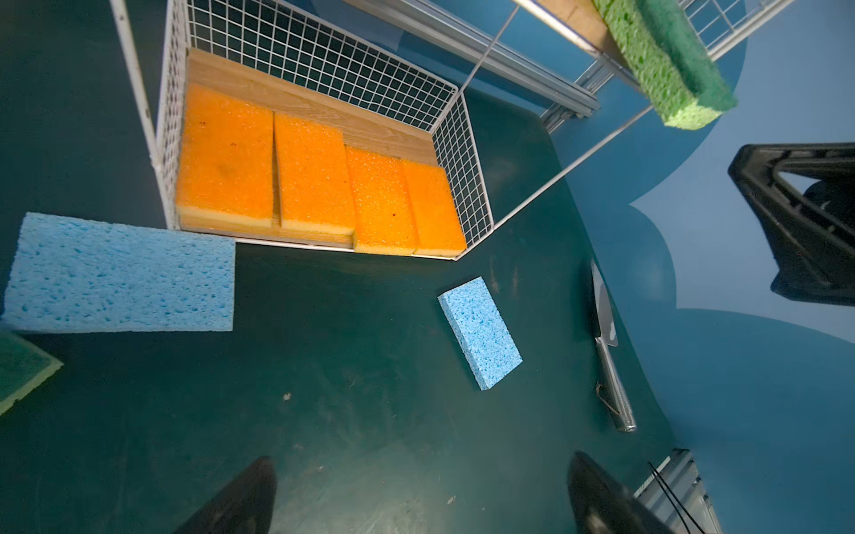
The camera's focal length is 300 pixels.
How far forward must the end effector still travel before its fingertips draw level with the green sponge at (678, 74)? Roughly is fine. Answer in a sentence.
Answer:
In the pointing direction, the distance still to close between the jaws and the green sponge at (678, 74) is 0.11 meters.
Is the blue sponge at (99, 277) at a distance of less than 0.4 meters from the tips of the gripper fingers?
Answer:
yes
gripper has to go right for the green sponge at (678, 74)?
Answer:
yes
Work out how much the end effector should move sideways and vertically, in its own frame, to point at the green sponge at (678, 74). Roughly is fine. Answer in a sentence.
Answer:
The in-plane displacement from the gripper axis to the green sponge at (678, 74) amounts to 0.12 meters to the right and 0.11 meters up.
